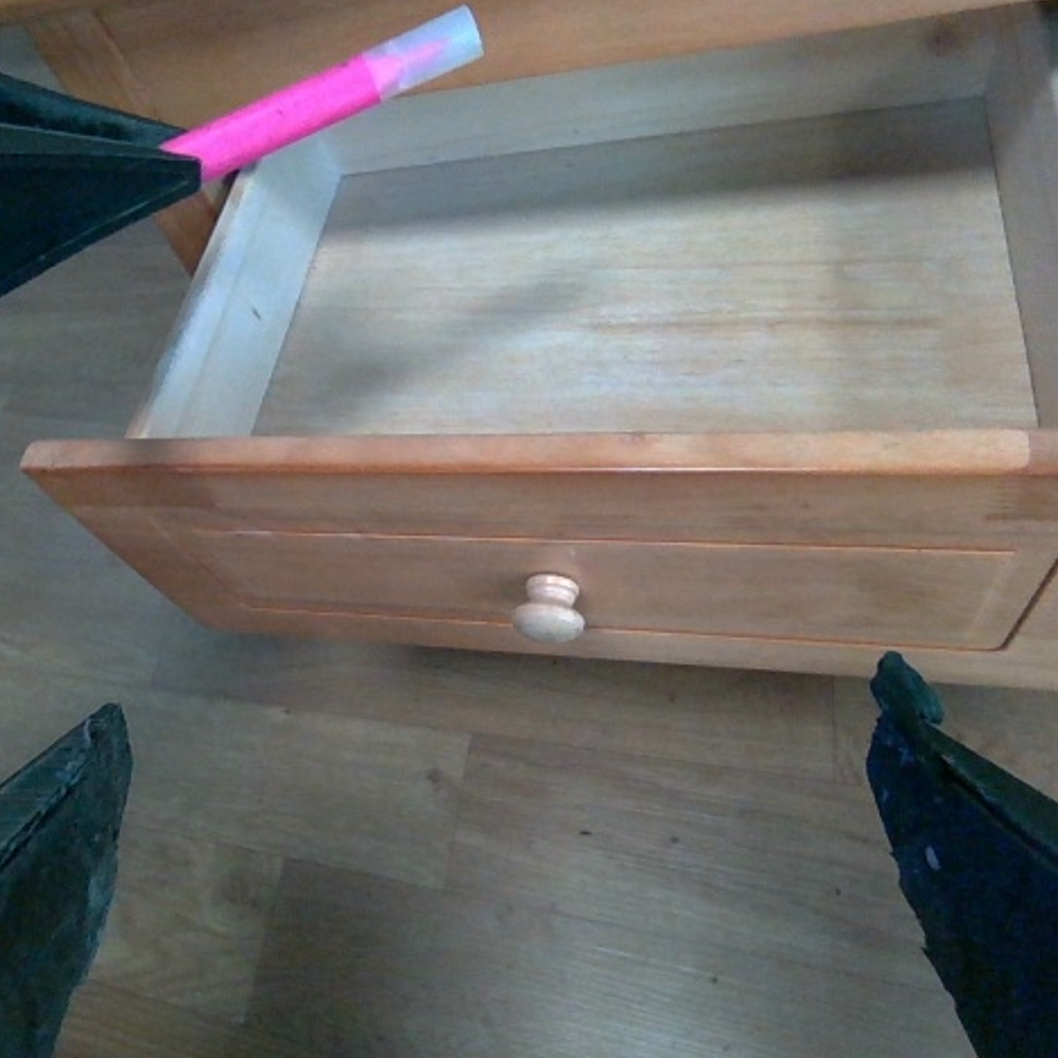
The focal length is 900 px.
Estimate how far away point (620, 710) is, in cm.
63.7
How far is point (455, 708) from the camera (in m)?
0.676
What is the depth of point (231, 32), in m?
0.365
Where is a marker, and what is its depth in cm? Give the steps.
Location: (328, 91)
Edges: (192, 160), (477, 29)
Size in pixels = sqrt((477 - 192)**2 + (160 - 29)**2) = 314 px
True size ~ 9.6 cm
Depth = focal length * true size / size in pixels = 900 * 9.6 / 314 = 27.5 cm
